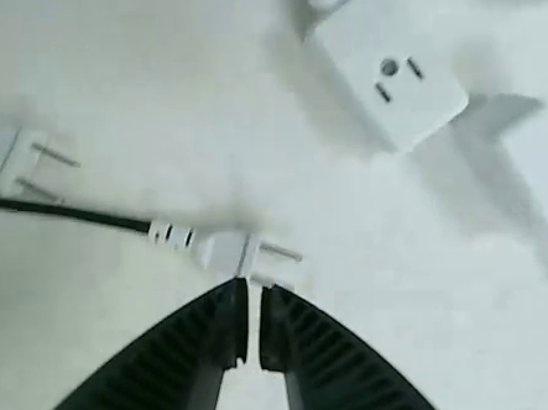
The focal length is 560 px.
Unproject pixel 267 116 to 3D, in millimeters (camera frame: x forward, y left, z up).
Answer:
(185, 2, 29)

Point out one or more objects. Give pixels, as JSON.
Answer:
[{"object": "black cable", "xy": [229, 250]}]

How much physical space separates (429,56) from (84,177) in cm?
11.7

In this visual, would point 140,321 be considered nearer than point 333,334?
No

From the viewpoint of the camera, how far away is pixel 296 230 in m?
0.193

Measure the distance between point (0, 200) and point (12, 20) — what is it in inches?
2.24

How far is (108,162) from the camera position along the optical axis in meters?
0.185

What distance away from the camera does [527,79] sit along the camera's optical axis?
187mm

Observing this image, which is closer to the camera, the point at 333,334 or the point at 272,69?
the point at 333,334

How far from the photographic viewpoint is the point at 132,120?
18.3 cm

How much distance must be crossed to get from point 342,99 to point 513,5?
6.1 centimetres

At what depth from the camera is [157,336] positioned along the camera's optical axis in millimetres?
110

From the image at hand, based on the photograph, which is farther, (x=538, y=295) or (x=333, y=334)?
(x=538, y=295)

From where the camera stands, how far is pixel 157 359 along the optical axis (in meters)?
0.103

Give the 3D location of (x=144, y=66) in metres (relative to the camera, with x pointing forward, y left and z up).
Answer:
(0.180, 0.041, 0.044)

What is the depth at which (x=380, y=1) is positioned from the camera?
174 mm

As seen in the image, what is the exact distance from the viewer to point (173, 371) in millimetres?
101

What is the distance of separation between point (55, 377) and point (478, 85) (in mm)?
176
